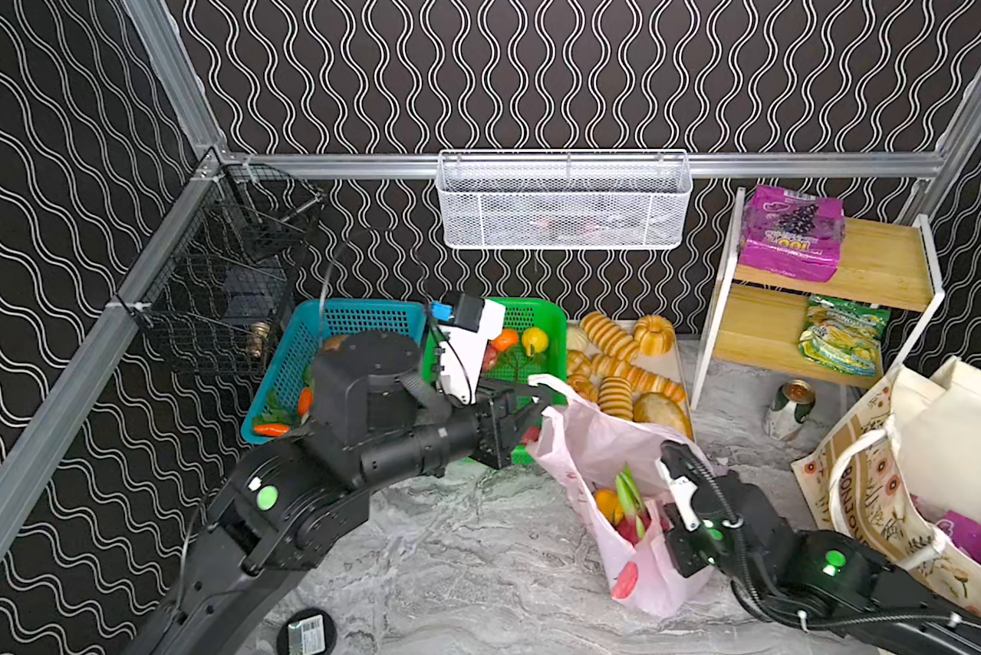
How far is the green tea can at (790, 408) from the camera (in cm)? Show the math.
Endpoints: (775, 436), (804, 379)
Actual size ~ 11.5 cm
Apparent size = sqrt((804 - 775)**2 + (436 - 379)**2) = 64 px
Focal length ~ 570 px
Depth = focal length * actual size / apparent size = 570 * 11.5 / 64 = 102.4 cm
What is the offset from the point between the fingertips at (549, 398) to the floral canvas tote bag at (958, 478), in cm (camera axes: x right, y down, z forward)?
59.2, 11.5, 26.3
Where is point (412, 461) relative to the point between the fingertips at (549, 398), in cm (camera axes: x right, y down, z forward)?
-10.9, 4.9, -11.3
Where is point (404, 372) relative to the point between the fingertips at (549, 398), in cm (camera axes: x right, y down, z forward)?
-9.9, -1.8, -17.6
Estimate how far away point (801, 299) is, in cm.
106.8
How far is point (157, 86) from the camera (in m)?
0.822
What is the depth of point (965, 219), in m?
0.917
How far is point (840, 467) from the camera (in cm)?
78.4
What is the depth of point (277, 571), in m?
0.381
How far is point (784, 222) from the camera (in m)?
0.840
